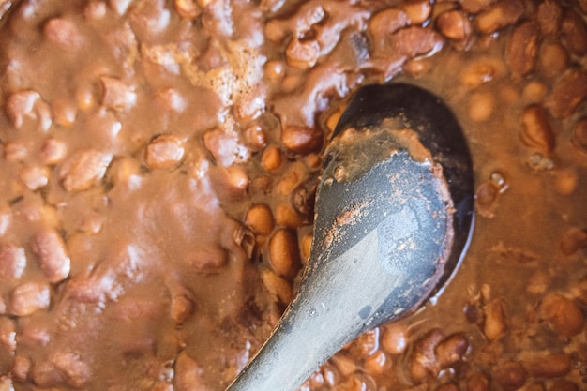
Calculate the distance from the bean at column 522, row 48 to the point at column 80, row 144. (Unit: mm) Reply in plain English.
About 130 millimeters.

How far are the point at column 577, row 281 and the point at column 227, row 86 from each other in mm? Reply in plain English.
Roughly 114 millimeters.

Depth estimate for the bean at column 522, row 48, please. (Unit: mm) Reply in plain English.
269 millimeters from the camera.

